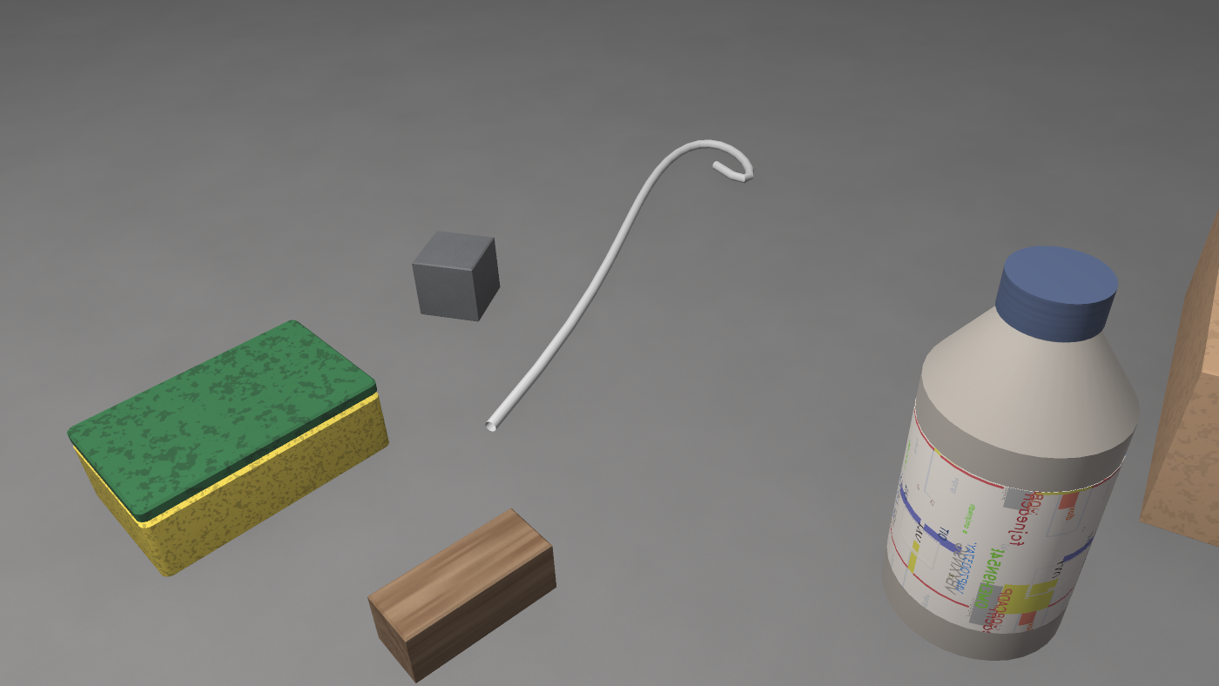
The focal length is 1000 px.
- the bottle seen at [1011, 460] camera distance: 285 mm
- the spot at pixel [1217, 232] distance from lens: 439 mm
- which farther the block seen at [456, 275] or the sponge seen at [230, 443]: The block
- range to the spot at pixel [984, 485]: 295 mm
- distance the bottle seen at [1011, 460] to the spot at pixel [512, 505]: 197 mm
